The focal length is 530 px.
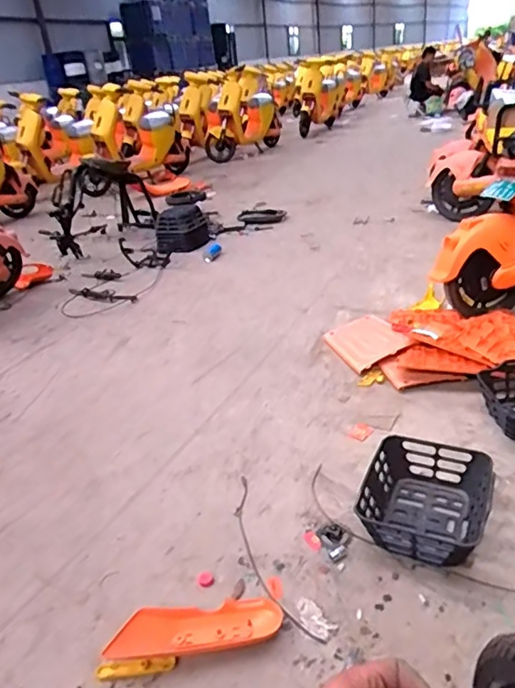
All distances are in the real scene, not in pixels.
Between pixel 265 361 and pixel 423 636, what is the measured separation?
127.2cm

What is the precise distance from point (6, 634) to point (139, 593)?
29.1 centimetres

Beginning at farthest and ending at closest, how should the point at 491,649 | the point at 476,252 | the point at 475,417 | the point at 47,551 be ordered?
the point at 476,252
the point at 475,417
the point at 47,551
the point at 491,649

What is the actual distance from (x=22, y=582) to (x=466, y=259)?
1.961 metres

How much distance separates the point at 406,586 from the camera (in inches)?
46.85

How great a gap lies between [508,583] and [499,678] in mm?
511

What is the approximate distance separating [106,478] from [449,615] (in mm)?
1000

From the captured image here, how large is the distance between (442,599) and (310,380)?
1004mm

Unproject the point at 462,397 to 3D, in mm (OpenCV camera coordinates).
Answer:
(704, 184, 1837)

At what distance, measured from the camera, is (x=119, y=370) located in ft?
7.384

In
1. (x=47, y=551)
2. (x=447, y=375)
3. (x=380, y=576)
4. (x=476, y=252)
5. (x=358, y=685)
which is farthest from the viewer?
(x=476, y=252)

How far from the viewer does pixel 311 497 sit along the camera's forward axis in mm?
1481

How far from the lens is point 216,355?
2.345 meters

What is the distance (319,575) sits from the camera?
1240 mm

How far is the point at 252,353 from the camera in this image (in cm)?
229.8

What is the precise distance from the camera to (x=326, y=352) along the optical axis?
2251 millimetres

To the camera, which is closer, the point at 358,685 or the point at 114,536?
the point at 358,685

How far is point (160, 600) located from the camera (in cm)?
120.6

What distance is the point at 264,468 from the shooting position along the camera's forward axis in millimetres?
1603

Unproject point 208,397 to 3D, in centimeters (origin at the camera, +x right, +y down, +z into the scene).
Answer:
(-18.5, 20.3, 202.5)

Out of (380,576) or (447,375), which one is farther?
(447,375)

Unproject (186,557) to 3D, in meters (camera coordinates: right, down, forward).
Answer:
(-0.176, 0.530, 1.328)

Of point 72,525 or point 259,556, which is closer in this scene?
point 259,556
